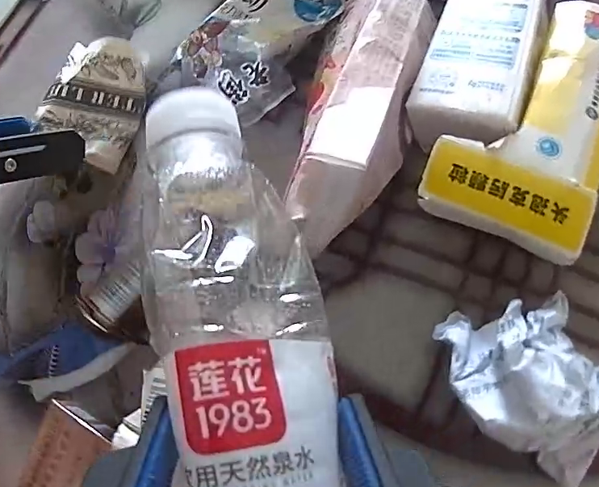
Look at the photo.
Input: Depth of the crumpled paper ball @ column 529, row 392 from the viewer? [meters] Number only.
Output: 0.152
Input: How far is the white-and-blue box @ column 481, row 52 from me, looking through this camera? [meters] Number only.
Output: 0.217
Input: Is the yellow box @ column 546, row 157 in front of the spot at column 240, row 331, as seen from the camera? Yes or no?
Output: No.
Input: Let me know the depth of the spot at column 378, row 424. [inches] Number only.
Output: 8.1
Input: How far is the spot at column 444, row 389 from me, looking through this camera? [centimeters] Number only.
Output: 20.8
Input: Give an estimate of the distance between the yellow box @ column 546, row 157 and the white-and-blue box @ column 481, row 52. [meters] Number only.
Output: 0.066
